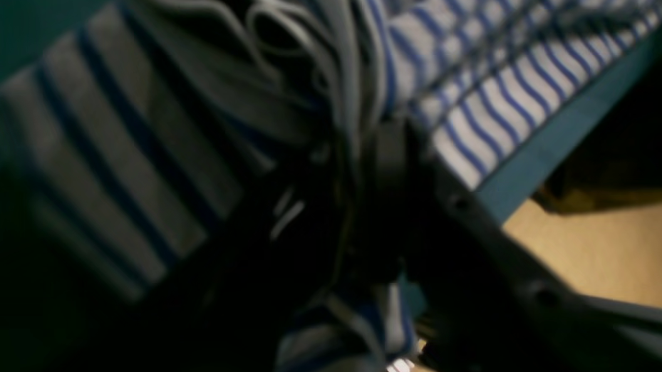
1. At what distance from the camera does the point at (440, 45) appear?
It's about 8.0in away.
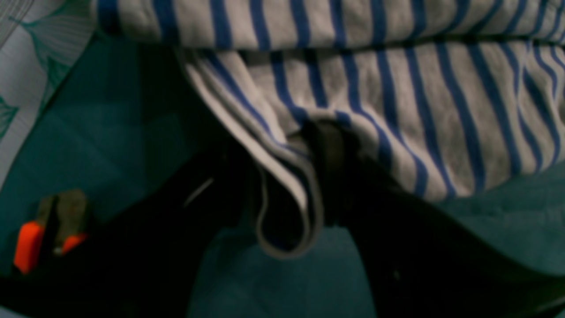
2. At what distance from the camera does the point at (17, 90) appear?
It's about 4.0in away.
